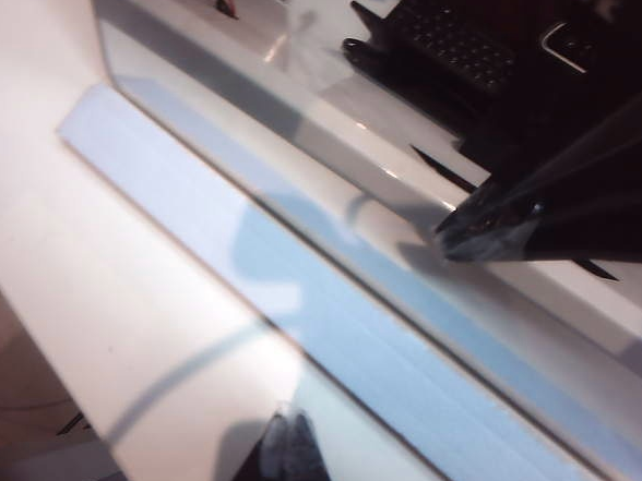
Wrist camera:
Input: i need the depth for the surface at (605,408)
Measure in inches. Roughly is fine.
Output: 4 inches
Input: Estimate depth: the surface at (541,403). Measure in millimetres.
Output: 105 millimetres
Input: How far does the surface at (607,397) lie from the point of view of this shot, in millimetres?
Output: 103 millimetres
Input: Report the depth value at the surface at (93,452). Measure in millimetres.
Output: 436 millimetres
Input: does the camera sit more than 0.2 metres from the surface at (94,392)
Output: no
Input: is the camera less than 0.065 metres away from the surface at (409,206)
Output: no
